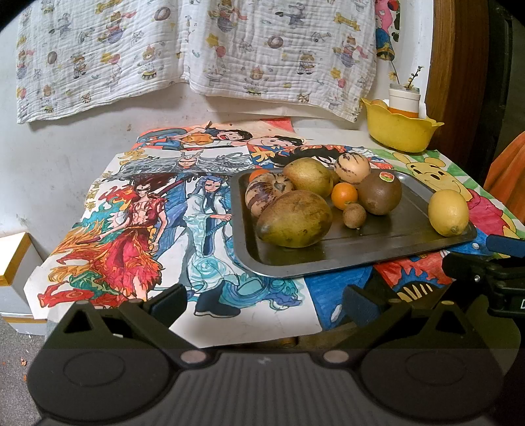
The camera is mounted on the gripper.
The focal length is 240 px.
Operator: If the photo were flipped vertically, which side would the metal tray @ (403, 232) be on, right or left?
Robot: right
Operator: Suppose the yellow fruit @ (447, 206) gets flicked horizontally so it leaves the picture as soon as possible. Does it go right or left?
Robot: right
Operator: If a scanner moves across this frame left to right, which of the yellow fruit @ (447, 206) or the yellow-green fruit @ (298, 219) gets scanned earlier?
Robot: the yellow-green fruit
